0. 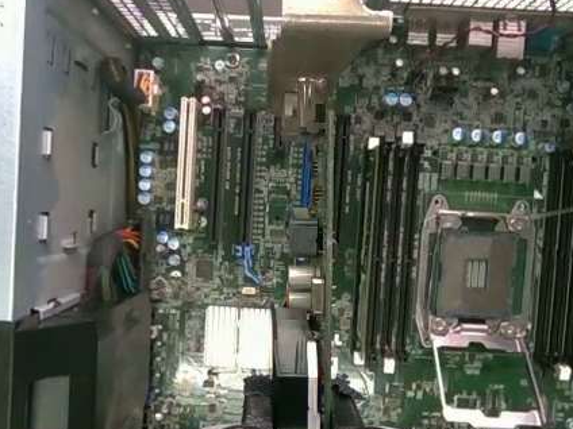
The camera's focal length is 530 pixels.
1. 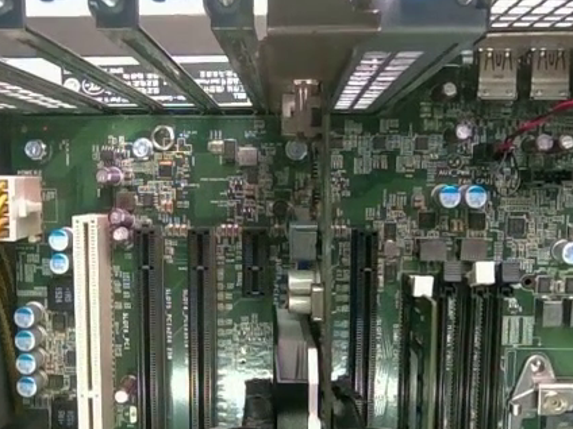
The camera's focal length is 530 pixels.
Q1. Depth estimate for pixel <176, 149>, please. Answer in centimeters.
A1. 20 cm

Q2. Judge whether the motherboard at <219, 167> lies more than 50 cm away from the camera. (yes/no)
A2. no

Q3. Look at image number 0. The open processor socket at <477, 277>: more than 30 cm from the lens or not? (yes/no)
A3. yes

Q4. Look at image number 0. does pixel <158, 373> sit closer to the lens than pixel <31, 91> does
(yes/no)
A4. no

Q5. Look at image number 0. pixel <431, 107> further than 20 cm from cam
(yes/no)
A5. yes

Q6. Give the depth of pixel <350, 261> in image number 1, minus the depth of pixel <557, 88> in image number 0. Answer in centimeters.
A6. -16 cm

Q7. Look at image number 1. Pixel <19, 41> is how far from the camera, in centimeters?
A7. 10 cm

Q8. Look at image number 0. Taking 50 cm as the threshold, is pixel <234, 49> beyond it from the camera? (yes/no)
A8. no

